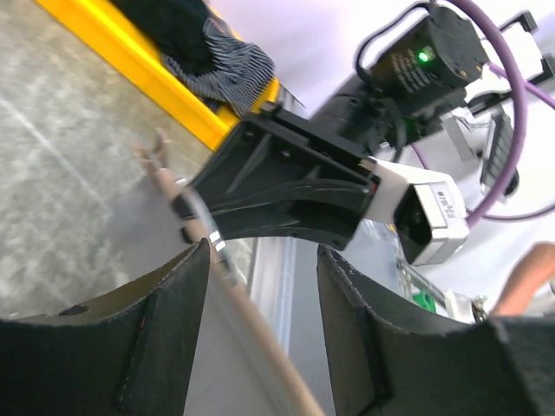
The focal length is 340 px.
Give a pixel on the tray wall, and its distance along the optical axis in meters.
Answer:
(147, 91), 0.494 meters

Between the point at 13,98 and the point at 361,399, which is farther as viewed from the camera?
the point at 13,98

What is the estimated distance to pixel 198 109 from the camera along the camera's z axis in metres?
0.489

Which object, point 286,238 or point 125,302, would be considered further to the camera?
point 286,238

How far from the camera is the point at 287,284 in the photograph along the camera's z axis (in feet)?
1.888

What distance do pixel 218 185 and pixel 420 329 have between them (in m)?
0.171

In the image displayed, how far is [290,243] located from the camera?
2.048ft

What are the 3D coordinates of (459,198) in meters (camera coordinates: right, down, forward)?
(0.113, -0.007, 0.208)

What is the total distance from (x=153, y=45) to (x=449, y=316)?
1.062 meters

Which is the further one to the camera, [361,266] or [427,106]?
[361,266]

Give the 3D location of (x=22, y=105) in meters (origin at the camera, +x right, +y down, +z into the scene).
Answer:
(-0.278, -0.115, 0.367)

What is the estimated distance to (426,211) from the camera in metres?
0.201

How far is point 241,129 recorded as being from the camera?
23.2 centimetres

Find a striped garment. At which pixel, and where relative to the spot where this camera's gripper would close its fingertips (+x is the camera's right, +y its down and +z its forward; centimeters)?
(221, 69), offset (-8.8, -25.9, 43.2)

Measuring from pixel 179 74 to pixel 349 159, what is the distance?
16.87 inches

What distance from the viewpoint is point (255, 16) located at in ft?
2.312

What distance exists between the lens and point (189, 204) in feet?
0.673

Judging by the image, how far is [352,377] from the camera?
0.078m

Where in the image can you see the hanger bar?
(268, 336)

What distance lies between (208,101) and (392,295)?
554mm
